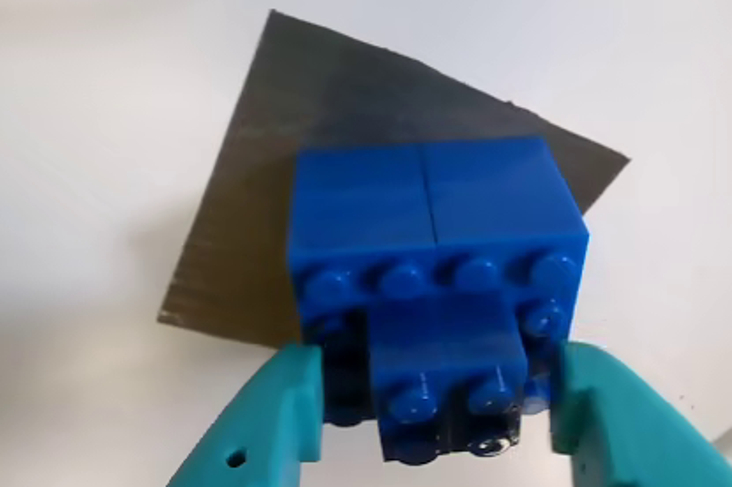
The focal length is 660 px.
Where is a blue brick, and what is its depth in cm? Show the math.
Position in the image: (448, 366)
Edges: (371, 386), (526, 366)
Size in pixels = sqrt((526 - 371)^2 + (386 - 366)^2) = 156 px
True size ≈ 1.4 cm
Distance = focal length * true size / size in pixels = 660 * 1.4 / 156 = 5.9 cm
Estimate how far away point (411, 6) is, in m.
0.07
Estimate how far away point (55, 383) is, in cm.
10.7
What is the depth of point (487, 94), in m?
0.07
